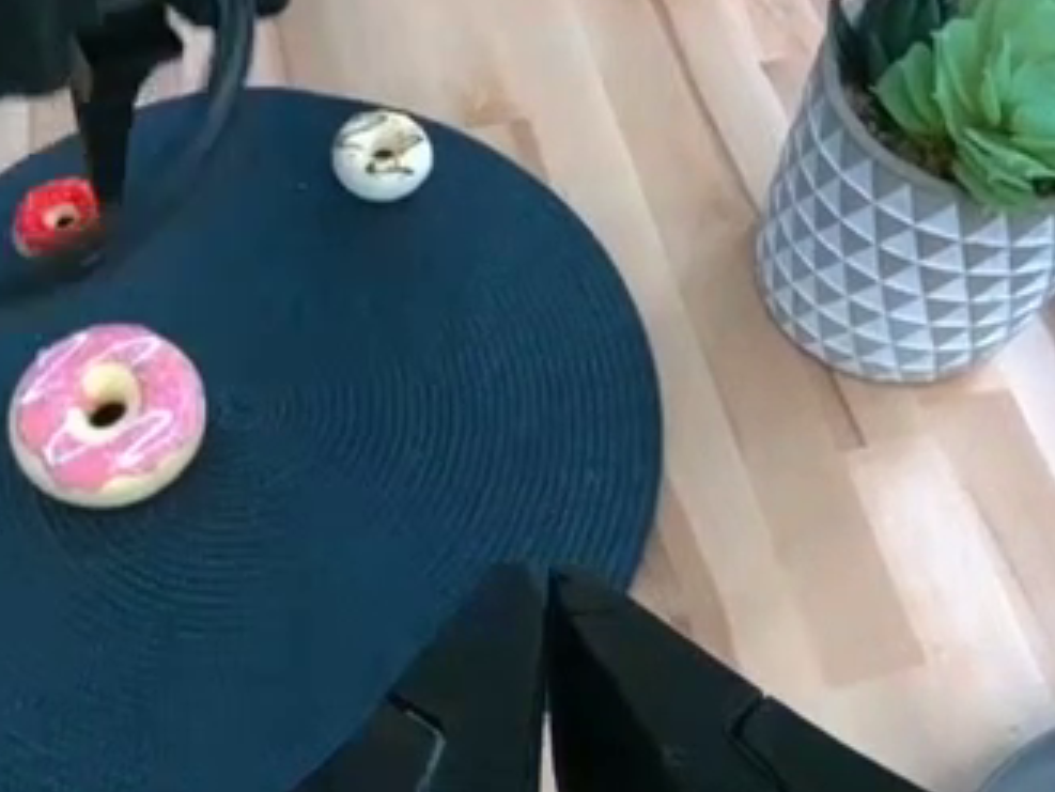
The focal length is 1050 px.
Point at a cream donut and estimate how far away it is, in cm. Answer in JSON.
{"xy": [379, 158], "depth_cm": 51.4}
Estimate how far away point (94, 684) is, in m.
0.417
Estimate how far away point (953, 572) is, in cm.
43.5
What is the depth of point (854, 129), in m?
0.383
